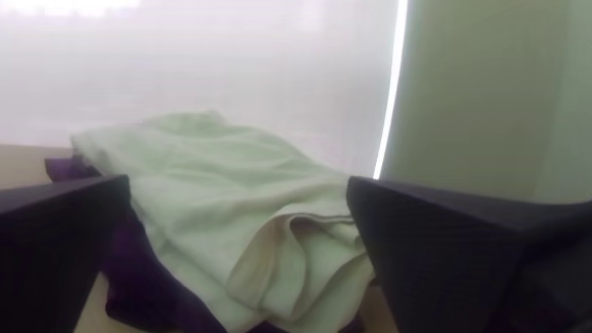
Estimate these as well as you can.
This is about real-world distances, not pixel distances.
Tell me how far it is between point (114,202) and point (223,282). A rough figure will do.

4 in

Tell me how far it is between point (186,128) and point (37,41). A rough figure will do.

16 in

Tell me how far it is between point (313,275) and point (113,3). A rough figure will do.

23 in

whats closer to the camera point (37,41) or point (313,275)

point (313,275)

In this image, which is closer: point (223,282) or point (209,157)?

point (223,282)

